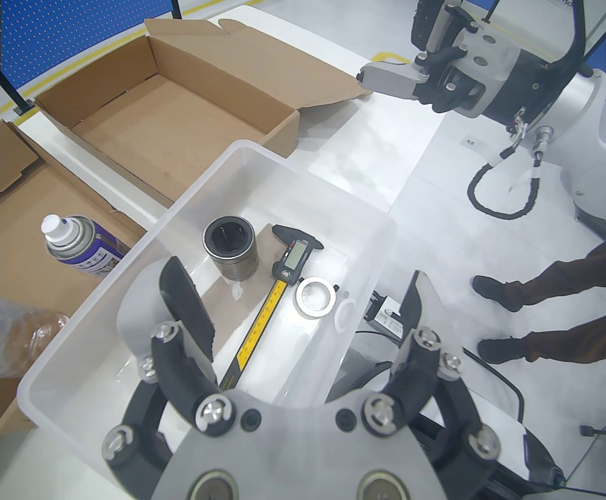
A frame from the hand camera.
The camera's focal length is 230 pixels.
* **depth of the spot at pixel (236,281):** 11.1 inches
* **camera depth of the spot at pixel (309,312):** 10.5 inches
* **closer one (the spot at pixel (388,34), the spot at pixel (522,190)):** the spot at pixel (522,190)
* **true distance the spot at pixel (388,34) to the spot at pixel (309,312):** 123.6 inches
